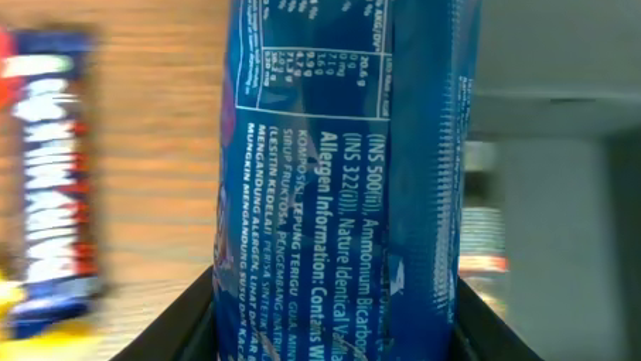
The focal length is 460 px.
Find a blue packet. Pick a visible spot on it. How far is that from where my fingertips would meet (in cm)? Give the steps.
Where the fingertips would meet: at (323, 289), depth ≈ 9.5 cm
Blue packet: at (353, 113), depth ≈ 6.0 cm
Ahead = object depth - fingertip depth = 6.0 - 9.5 = -3.5 cm
Right of the fingertips ≈ 0.4 cm
Down from the fingertips ≈ -3.5 cm
Distance = √(ahead² + right² + down²) = √((-3.5)² + 0.4² + (-3.5)²) = 5.0 cm
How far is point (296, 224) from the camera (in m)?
0.06
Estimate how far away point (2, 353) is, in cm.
19.7
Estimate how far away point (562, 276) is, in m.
0.26
